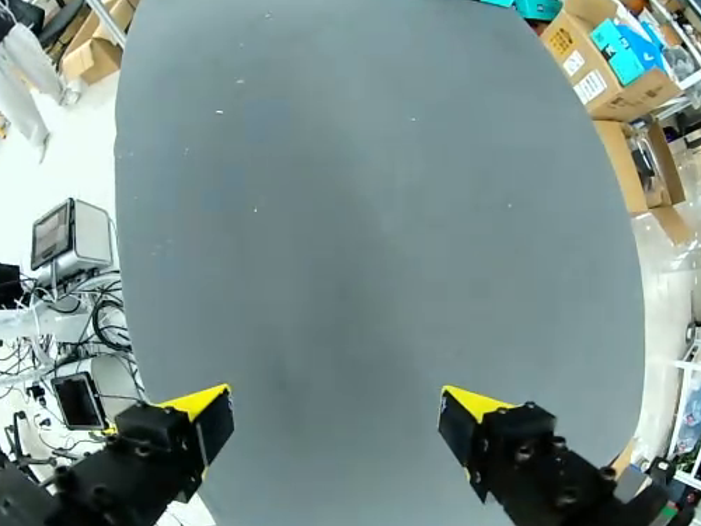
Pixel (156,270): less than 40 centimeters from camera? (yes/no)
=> yes
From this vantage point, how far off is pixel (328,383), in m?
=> Approximately 0.249 meters.
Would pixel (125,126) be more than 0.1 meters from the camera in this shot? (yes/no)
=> yes
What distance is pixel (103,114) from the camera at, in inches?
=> Approximately 38.3 inches.
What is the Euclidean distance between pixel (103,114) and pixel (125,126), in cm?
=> ~137.2 centimeters
